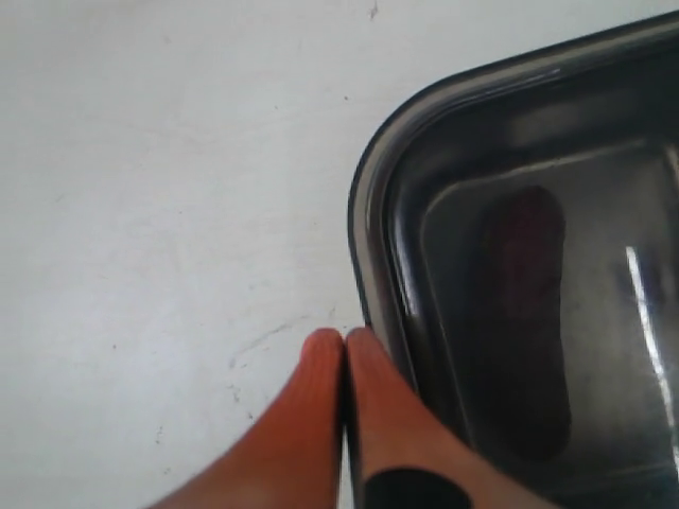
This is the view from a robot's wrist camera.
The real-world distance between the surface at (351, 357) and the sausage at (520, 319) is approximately 12.2 centimeters.
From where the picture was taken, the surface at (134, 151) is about 23.6 centimeters away.
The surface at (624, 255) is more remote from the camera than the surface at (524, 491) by 13.9 centimeters.
